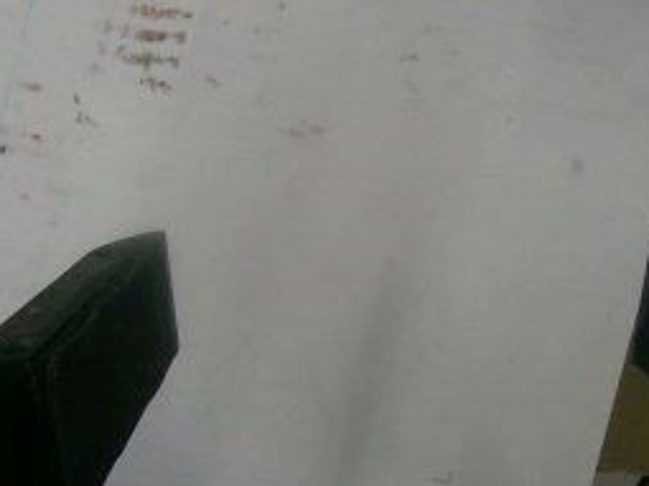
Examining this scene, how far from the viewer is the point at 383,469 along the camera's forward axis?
0.802 feet

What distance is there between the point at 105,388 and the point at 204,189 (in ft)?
0.60

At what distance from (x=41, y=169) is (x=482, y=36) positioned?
20.9 cm

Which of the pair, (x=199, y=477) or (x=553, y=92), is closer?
(x=553, y=92)

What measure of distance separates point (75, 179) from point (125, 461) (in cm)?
13.1

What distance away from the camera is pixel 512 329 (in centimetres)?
23.7

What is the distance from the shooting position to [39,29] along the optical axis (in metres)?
0.26

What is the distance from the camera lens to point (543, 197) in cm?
23.5

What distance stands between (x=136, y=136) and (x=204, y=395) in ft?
0.40

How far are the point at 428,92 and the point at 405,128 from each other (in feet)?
0.06

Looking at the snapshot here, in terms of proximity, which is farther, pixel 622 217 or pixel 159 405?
pixel 159 405

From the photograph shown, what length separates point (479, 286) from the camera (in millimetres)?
239

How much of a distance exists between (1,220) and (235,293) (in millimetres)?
116

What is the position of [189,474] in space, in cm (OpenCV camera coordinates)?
(-6.0, 10.4, 25.4)

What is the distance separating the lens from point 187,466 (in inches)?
10.01

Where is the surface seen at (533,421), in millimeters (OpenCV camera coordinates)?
(90, 77, 237)

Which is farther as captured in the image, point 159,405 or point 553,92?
point 159,405

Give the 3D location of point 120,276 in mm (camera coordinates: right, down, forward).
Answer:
(-30, 5, 82)

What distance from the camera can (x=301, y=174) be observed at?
0.25 meters

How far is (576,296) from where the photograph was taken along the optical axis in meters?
0.23

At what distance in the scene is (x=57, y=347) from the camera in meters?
0.07
